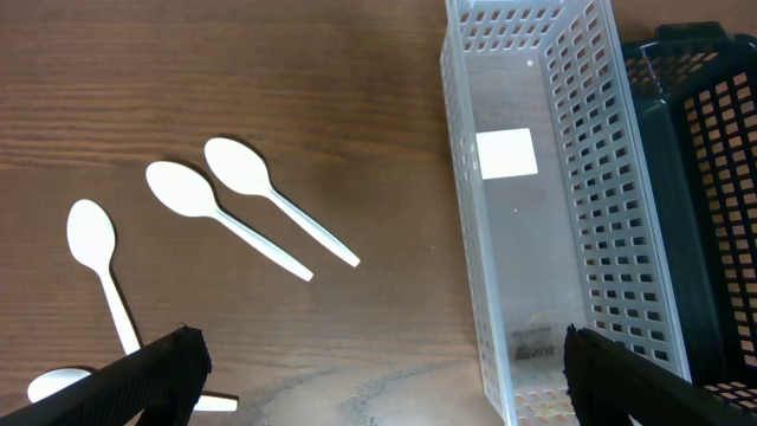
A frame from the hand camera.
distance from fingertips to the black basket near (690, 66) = 39 centimeters.
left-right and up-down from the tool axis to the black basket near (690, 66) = 27 centimeters right and 4 centimeters up.
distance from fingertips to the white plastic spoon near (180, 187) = 30 centimeters.
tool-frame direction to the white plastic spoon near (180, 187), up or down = Down.
